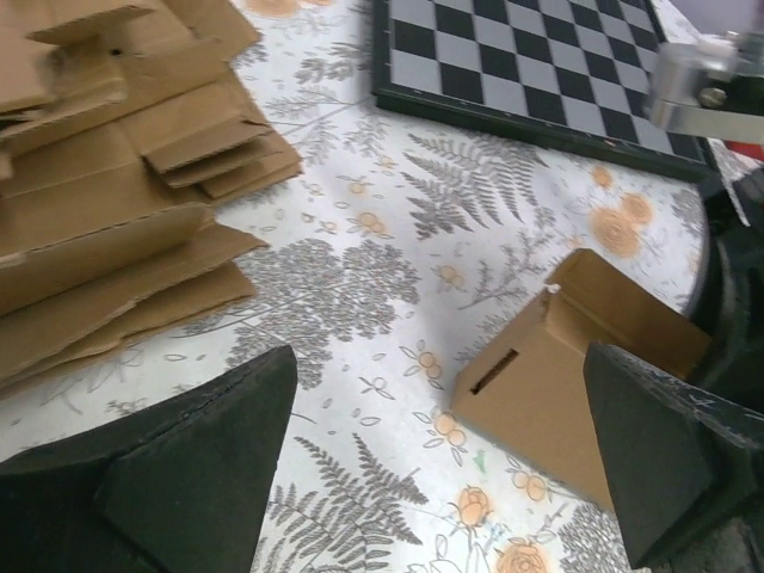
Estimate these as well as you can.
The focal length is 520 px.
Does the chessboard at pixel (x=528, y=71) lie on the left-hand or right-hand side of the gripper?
right
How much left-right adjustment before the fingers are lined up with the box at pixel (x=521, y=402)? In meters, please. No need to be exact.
right: 0.04
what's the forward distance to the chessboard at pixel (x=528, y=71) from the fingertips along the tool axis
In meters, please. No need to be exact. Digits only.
0.33
